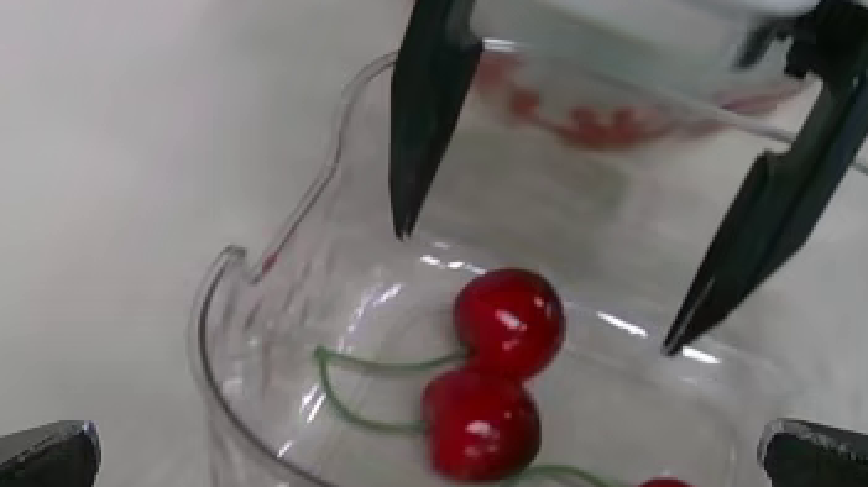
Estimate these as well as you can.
Determine whether the cherry near x=508, y=317 is narrower than 1cm. True or false?
Answer: False
